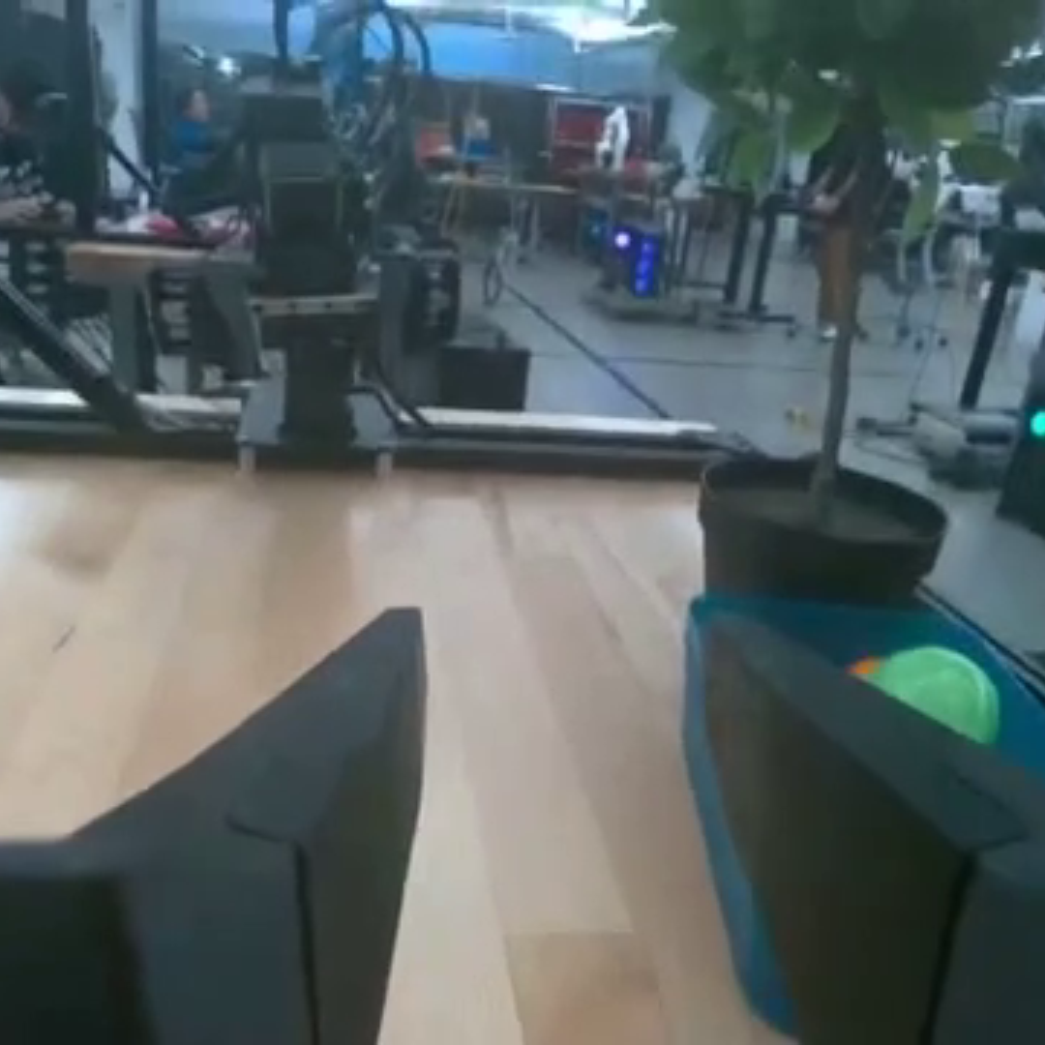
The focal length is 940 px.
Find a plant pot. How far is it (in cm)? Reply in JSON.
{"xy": [857, 561], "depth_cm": 42.1}
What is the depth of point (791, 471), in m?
0.527
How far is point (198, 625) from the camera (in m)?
0.499
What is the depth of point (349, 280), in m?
0.565
